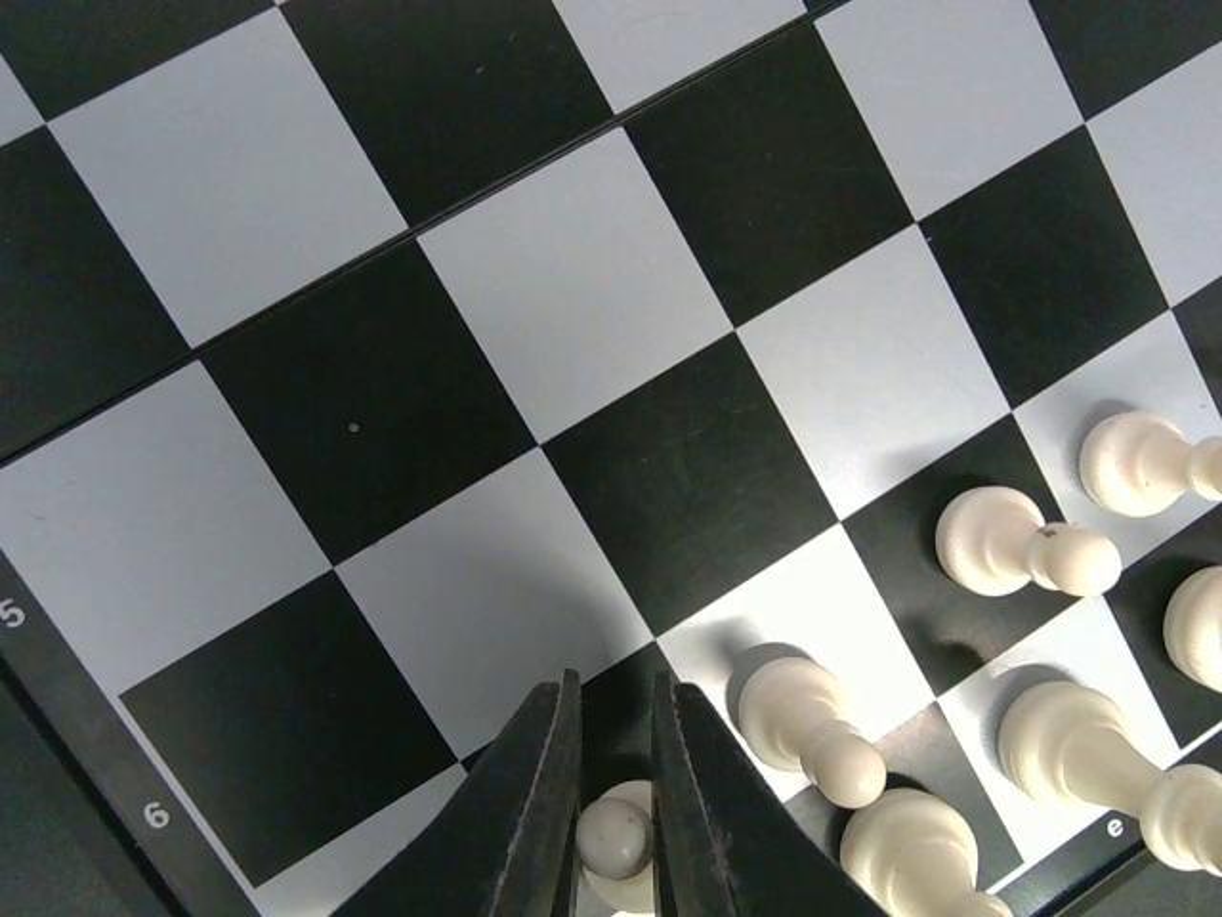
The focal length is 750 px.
Need to know how long the pawn near <995, 539> is before moving on. (in metres) Leave out the unit.
Answer: 0.023
Depth reading at the board, in metres? Leave out the unit.
Answer: 0.099
Give me the depth of the pawn near <995, 539>. (in metres) Leave out the unit.
Answer: 0.104
